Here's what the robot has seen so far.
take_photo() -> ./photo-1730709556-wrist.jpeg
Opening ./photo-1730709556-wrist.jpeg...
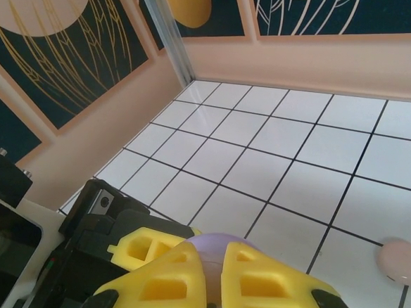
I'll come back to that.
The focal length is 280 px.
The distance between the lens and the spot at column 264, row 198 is 18.0 inches.
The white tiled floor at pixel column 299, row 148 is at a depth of 20.0 inches.
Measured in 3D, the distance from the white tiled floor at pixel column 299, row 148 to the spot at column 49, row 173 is 21.8 inches.
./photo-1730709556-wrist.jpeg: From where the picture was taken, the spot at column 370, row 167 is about 17.1 inches away.
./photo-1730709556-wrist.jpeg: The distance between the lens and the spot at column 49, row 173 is 25.2 inches.
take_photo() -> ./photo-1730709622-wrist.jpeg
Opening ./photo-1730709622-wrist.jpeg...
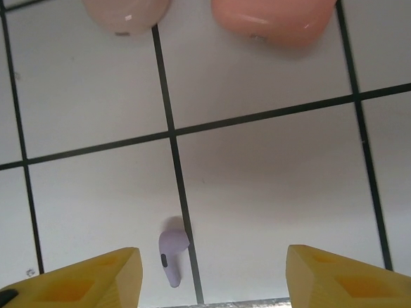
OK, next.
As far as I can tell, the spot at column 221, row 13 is 5.5 inches from the camera.
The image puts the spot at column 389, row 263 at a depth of 5.4 inches.
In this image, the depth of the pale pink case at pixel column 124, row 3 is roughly 5.8 inches.
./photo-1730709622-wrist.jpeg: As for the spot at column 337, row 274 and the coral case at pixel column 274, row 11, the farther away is the coral case at pixel column 274, row 11.
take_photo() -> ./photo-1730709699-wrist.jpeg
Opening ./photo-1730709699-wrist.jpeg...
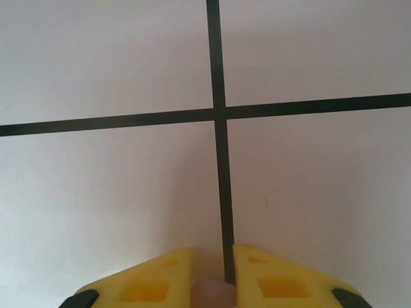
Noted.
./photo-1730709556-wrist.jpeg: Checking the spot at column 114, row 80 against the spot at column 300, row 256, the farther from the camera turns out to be the spot at column 114, row 80.
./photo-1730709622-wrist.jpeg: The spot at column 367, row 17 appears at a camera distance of 5.5 inches.
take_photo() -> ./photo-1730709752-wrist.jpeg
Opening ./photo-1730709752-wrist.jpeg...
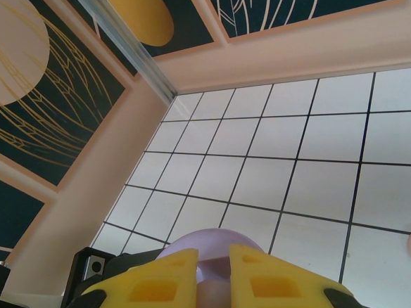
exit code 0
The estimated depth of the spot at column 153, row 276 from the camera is 2.8 inches.
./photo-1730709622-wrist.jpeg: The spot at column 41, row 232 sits 6.9 inches from the camera.
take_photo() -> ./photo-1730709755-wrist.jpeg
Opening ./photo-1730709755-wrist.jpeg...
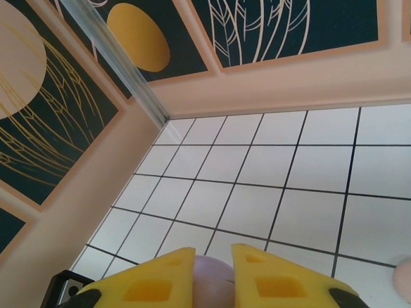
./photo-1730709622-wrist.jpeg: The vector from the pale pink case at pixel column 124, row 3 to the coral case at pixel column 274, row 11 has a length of 3.1 inches.
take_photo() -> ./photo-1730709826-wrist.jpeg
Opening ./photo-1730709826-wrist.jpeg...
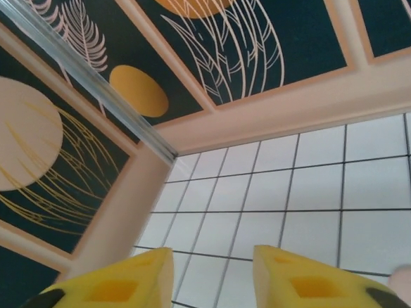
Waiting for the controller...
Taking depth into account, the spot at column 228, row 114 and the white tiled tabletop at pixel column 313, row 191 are 11.7 inches apart.
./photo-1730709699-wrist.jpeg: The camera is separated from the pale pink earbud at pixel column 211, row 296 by 3.6 inches.
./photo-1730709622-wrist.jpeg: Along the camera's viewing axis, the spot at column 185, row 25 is 6.3 inches out.
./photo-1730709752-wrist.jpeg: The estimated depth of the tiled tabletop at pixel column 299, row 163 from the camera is 18.7 inches.
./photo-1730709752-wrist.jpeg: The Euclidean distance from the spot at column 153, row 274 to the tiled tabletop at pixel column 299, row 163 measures 17.3 inches.
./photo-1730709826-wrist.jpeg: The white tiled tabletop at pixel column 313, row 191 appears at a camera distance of 20.3 inches.
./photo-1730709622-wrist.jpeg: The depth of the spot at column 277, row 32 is 5.3 inches.
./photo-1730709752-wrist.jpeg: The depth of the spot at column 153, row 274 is 2.8 inches.
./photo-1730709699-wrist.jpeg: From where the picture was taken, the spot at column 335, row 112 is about 3.3 inches away.
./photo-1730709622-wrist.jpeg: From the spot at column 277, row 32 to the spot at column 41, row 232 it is 7.1 inches.
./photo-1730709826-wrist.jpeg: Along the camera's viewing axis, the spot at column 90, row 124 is 29.7 inches out.
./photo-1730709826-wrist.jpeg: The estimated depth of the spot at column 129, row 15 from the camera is 22.8 inches.
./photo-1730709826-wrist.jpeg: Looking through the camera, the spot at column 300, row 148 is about 23.7 inches away.
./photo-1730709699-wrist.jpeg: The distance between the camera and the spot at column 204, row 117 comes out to 3.5 inches.
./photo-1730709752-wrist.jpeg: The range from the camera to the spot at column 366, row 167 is 16.2 inches.
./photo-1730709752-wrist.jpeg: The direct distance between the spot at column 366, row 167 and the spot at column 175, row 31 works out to 20.1 inches.
